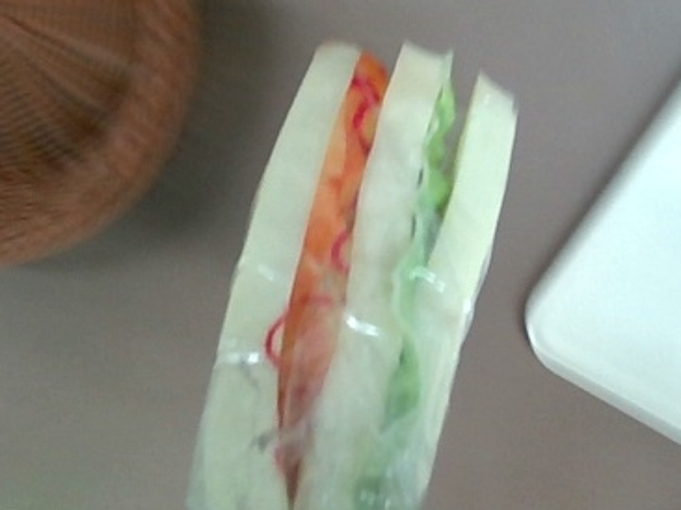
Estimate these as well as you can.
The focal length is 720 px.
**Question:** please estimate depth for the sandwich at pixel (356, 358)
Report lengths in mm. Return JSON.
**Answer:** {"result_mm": 118}

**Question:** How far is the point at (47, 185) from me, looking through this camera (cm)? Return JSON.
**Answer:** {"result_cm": 44.2}

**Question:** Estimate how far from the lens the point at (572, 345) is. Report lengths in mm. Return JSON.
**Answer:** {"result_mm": 447}

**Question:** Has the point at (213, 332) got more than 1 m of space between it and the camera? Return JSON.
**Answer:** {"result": false}

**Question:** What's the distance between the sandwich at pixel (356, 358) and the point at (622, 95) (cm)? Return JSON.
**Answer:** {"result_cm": 33.0}

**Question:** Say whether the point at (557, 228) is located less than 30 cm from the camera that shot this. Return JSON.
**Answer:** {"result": false}

